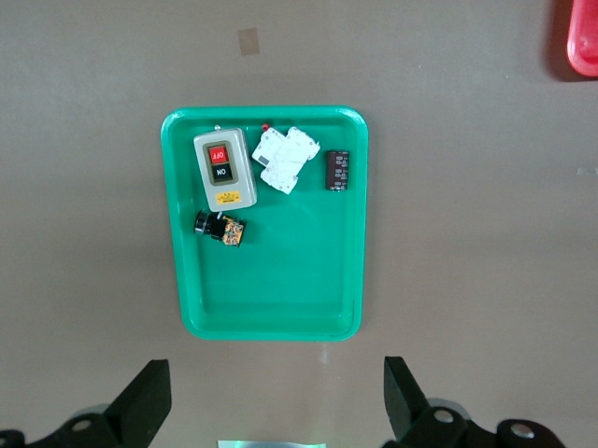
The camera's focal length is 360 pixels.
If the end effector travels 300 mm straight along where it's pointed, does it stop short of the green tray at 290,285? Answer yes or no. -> Yes.
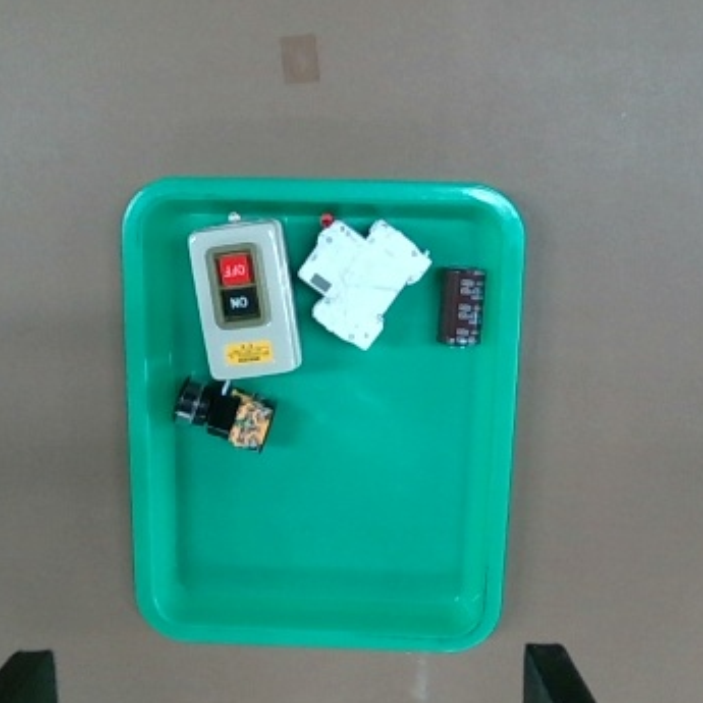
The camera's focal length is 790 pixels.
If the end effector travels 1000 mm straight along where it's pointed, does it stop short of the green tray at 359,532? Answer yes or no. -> No.
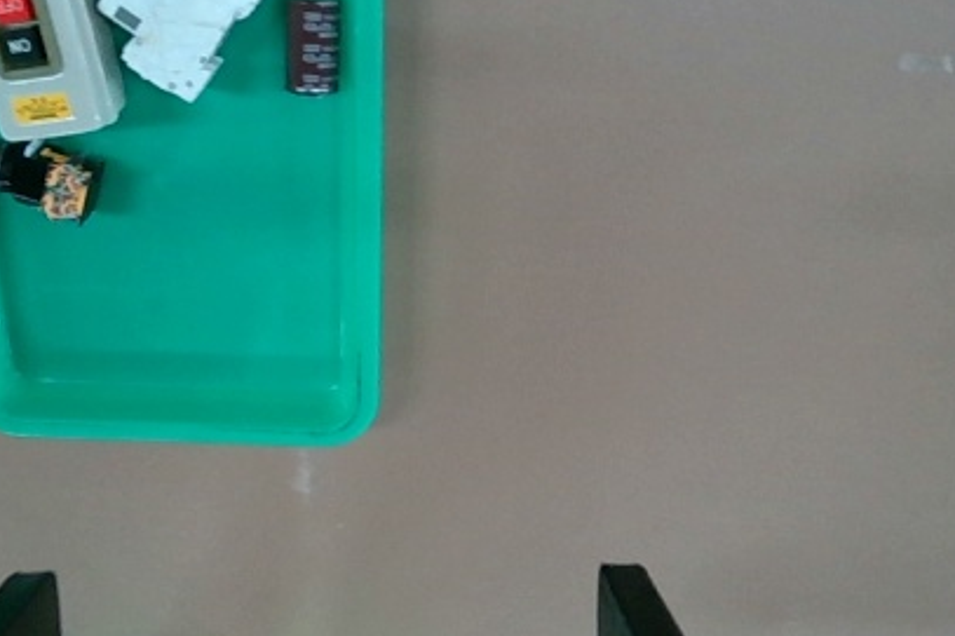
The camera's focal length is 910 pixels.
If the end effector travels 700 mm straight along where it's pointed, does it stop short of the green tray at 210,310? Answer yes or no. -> No.
